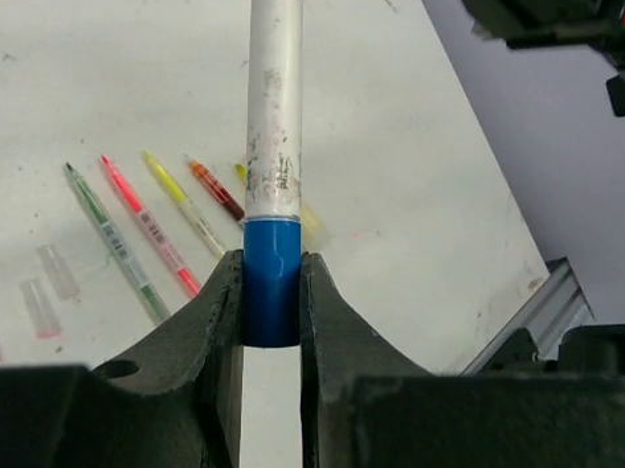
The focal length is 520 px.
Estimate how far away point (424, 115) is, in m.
0.643
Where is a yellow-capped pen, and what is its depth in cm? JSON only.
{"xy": [164, 179], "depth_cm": 36.8}
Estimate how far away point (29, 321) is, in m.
0.286
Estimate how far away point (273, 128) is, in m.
0.135
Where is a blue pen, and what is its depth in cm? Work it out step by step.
Position in the image: (273, 152)
Edges: (247, 102), (300, 103)
Span in pixels = √((300 - 247)² + (103 - 102)²) = 53 px
Physical span ≈ 1.4 cm
Depth = focal length × physical span / span in pixels = 520 × 1.4 / 53 = 13.7 cm
